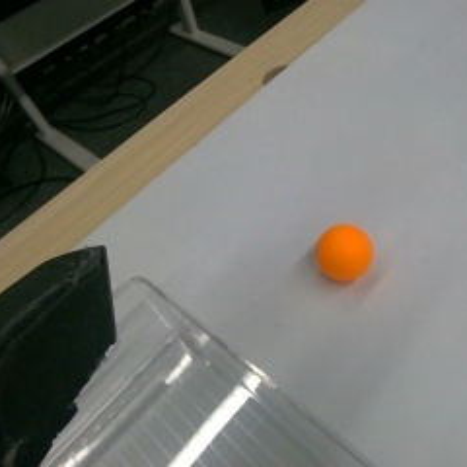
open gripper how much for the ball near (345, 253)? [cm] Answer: 4.2 centimetres.
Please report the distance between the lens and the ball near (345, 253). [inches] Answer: 11.3 inches.
